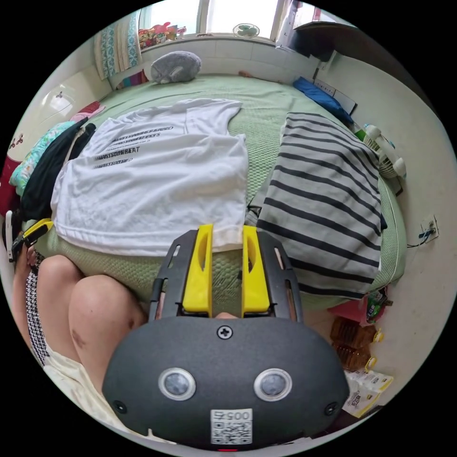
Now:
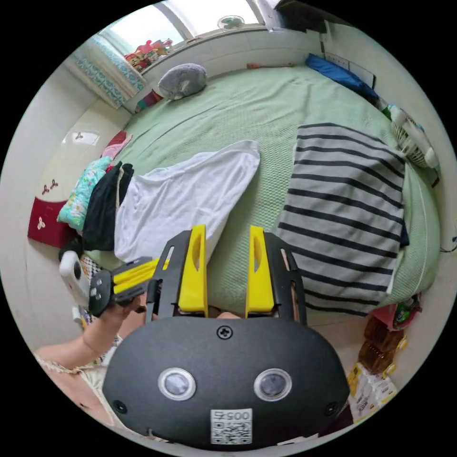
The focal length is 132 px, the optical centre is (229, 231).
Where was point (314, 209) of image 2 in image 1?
[308, 171]
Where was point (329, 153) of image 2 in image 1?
[317, 133]
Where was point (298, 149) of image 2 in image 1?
[287, 126]
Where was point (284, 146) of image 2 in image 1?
[271, 127]
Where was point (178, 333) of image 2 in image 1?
on the gripper
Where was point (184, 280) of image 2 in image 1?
moved
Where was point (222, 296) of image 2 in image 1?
hidden
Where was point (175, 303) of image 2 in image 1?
on the gripper
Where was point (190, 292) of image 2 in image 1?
moved
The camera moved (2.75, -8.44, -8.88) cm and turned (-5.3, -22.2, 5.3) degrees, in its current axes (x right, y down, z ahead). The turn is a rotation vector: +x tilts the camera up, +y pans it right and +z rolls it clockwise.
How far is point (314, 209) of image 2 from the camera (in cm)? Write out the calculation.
Match in image 1: (308, 171)
Lens distortion: too large to triangulate
Estimated depth: about 19.8 cm
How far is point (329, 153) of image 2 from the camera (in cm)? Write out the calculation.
Match in image 1: (317, 133)
Lens distortion: too large to triangulate
Estimated depth: about 18.3 cm
